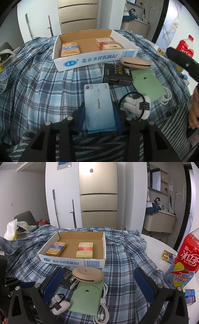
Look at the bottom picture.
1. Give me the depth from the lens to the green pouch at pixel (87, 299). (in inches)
I'd estimate 5.9 in.
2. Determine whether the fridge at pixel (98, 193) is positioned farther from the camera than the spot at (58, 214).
no
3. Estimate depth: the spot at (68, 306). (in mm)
Roughly 128 mm from the viewpoint.
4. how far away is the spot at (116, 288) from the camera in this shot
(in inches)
Its depth is about 7.6 in.
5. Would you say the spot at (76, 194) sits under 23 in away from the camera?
no
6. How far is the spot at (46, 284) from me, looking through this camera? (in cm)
Its depth is about 6.2 cm.
